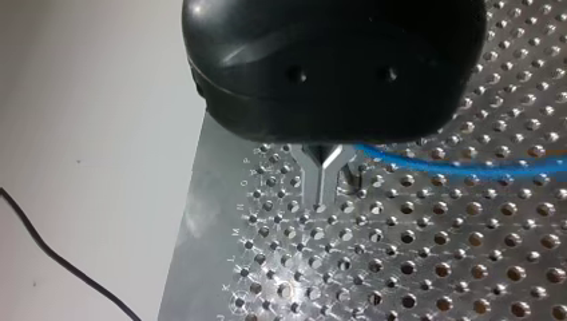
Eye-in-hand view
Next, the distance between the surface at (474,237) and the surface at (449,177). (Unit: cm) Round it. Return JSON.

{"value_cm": 4}

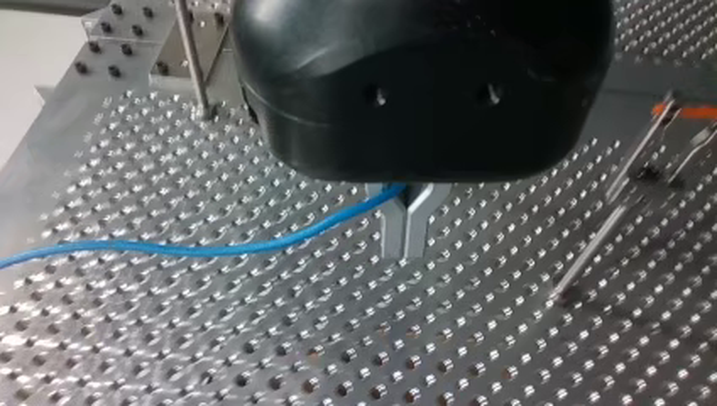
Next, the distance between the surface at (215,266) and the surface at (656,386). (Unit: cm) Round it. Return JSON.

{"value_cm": 29}

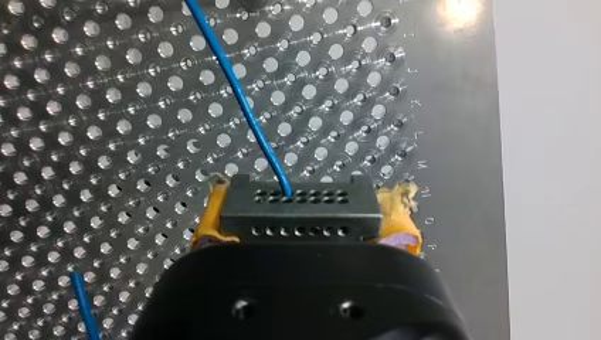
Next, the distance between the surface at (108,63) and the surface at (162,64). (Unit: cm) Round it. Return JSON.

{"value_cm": 3}

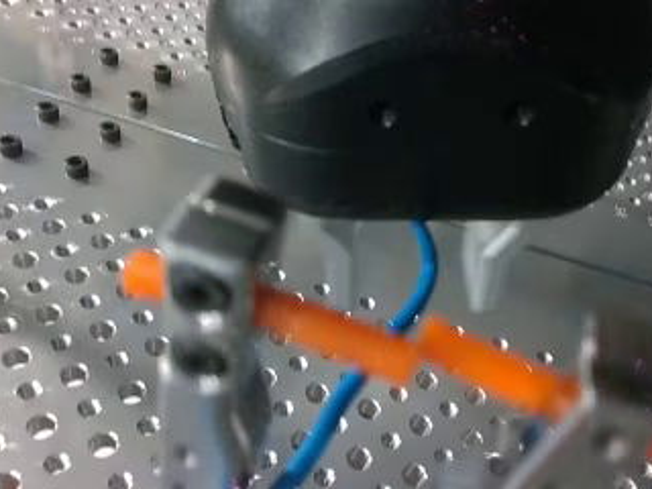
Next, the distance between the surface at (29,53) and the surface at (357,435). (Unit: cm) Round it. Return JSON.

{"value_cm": 27}

